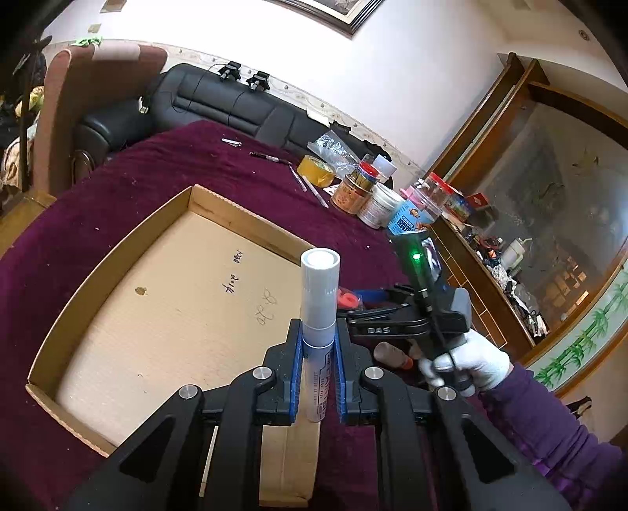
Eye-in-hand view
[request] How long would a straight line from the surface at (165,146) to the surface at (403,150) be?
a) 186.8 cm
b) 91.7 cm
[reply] a)
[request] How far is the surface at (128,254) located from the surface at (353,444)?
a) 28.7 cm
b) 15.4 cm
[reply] a)
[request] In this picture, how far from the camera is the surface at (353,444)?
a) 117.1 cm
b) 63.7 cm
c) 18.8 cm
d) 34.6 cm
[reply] c)
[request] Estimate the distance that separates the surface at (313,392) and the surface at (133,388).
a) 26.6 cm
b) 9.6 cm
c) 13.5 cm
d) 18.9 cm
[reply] c)
